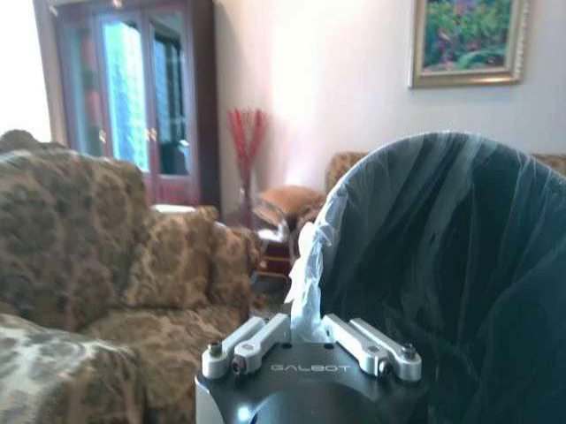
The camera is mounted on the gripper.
> Quick one: pixel (511, 32) nearer the lens than pixel (201, 302)? Answer yes or no.
No
> Which of the two, pixel (208, 170) or pixel (277, 261), is further from the camera?
Pixel (208, 170)
> Camera-to-pixel (415, 70) range? I need it in feet.
7.8 ft
> Tell me the distance between the camera and pixel (285, 193). I need it in feet.
7.8 ft
> how far away is pixel (277, 261) from pixel (152, 154)
I need it in feet.
4.9 ft
> dist pixel (415, 70) to pixel (285, 193)? I need it in feet.
4.3 ft
> How far is pixel (152, 154) from where the picture was taken? I need it in feet.
8.7 ft
